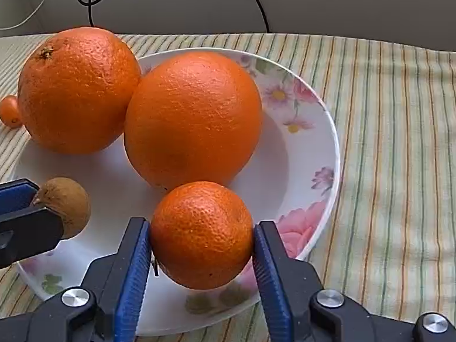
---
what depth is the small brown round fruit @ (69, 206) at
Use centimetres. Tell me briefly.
Estimated at 13.7 centimeters.

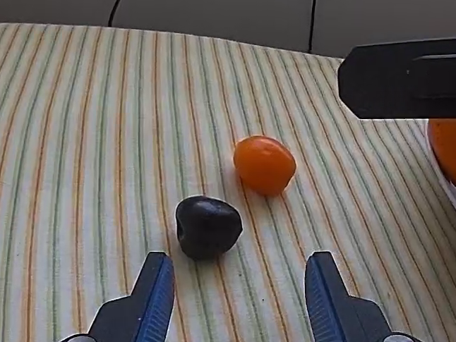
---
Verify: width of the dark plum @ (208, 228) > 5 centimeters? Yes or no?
no

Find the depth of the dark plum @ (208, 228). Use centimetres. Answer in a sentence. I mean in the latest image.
I'd say 16.1 centimeters.

